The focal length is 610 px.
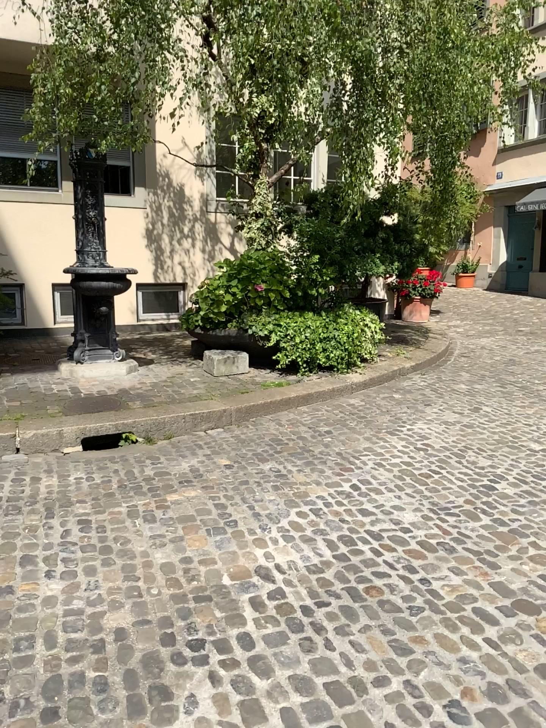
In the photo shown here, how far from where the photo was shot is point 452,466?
3.91 meters

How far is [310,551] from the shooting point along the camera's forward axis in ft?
9.09

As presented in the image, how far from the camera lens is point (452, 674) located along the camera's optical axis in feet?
6.57

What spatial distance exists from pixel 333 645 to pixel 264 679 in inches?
11.6

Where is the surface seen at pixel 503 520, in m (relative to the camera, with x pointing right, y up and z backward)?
(1.18, -0.82, -3.13)

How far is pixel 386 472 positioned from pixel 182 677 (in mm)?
2105

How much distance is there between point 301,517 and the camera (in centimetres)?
312

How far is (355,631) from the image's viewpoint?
7.24 feet

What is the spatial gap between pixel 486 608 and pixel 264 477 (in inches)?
62.4

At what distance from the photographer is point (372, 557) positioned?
8.96ft

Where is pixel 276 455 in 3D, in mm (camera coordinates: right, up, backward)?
(11, -628, -4094)

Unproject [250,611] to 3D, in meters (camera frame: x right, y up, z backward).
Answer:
(-0.09, -0.95, -2.31)

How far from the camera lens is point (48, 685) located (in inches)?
74.6

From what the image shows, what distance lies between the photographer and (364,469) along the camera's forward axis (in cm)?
383

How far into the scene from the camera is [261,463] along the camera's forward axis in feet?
12.8
